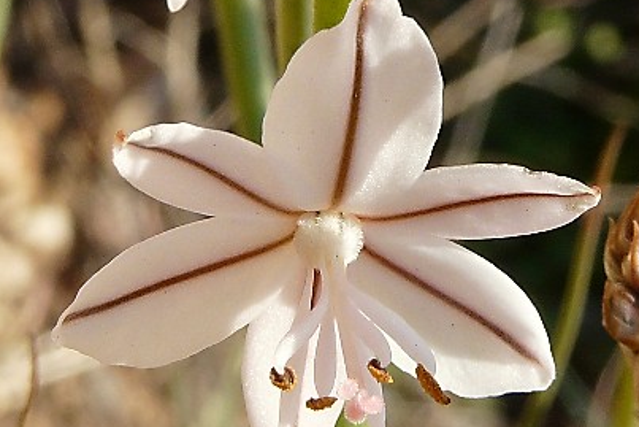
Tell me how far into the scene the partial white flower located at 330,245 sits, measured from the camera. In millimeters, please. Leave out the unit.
99
